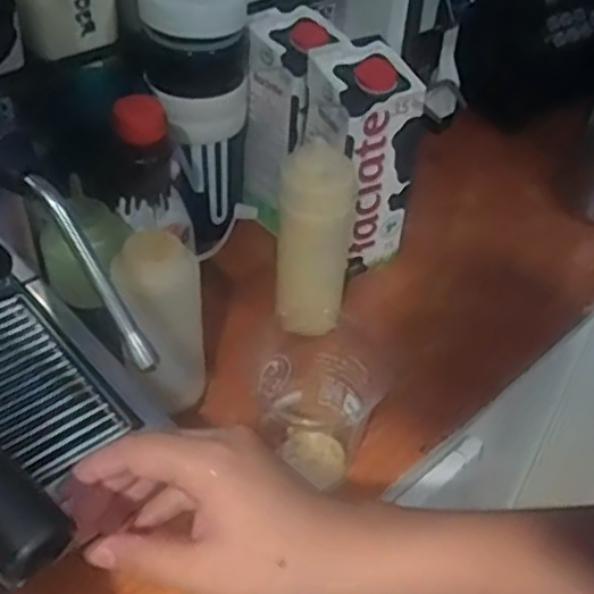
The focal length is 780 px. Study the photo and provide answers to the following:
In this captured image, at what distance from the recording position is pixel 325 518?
14.81 inches

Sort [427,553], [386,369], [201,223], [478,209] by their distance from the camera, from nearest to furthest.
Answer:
[427,553], [386,369], [201,223], [478,209]

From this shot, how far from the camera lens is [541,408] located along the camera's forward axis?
0.891 metres

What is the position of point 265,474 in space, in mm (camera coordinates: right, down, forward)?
(-15, 85, 376)

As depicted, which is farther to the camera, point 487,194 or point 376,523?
point 487,194

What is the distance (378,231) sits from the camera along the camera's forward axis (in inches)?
27.84

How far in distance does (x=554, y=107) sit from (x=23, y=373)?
0.684 metres

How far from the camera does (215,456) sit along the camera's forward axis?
368mm

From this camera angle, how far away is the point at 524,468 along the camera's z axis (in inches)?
36.46

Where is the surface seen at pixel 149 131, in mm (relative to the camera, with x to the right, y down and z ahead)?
(-102, -115, 543)

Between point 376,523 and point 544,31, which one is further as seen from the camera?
point 544,31

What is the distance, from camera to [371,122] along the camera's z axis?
2.041 feet

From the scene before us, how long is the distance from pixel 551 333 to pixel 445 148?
284 mm

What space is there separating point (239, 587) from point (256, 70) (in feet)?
1.509

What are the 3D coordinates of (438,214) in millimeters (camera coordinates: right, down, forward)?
(149, -87, 808)

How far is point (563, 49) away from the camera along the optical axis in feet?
2.880

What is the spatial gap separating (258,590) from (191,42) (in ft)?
1.414

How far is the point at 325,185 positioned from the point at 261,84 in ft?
0.520

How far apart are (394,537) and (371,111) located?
1.178 feet

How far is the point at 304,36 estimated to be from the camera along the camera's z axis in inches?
25.64

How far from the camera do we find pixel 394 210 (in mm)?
707

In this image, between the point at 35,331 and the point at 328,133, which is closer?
the point at 35,331

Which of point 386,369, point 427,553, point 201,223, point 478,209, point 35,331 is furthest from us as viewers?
point 478,209
